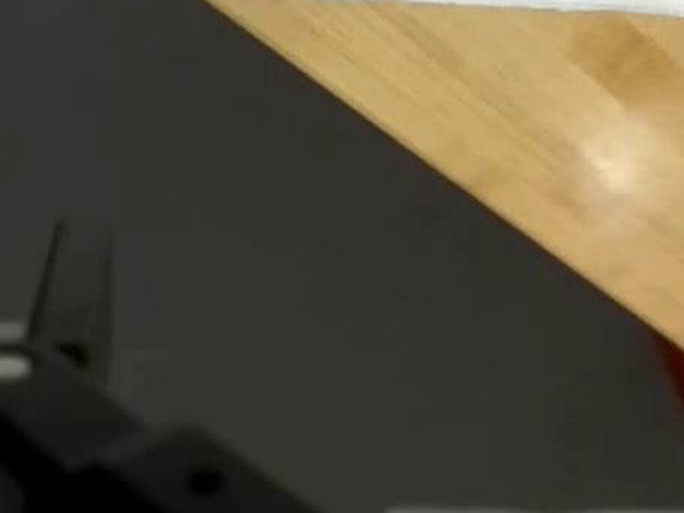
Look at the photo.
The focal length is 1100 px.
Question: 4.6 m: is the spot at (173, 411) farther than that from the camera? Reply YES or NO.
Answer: NO

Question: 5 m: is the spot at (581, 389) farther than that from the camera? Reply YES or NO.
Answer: NO

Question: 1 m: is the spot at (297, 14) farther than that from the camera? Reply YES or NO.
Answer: NO

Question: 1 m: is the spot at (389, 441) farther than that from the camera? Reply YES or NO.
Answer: YES

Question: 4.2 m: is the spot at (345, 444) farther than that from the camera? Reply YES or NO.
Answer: NO

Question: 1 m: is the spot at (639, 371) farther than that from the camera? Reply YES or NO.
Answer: YES

